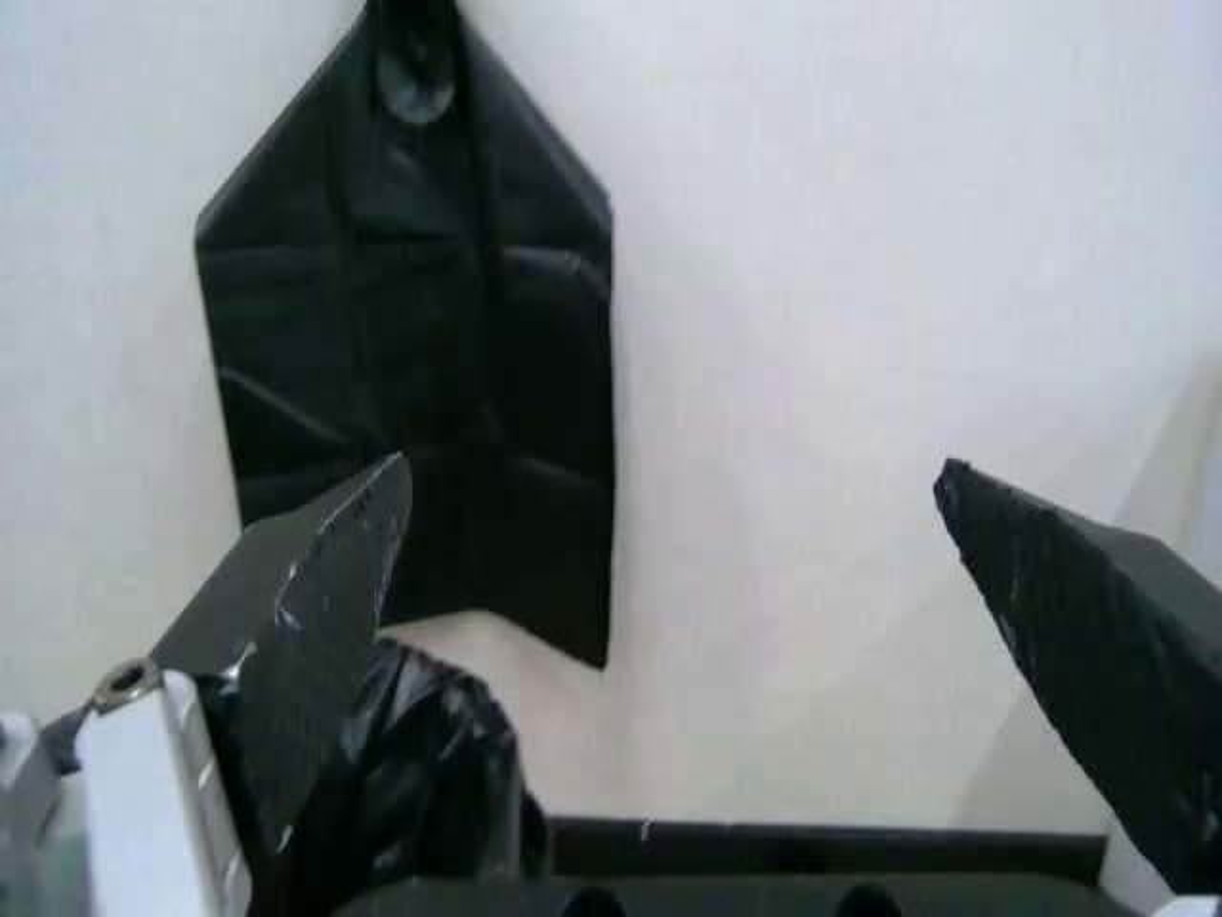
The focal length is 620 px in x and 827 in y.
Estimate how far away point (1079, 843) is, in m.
0.569
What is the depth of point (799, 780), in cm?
56.3
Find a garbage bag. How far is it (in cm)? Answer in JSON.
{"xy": [405, 249], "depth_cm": 44.6}
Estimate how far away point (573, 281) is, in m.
0.411
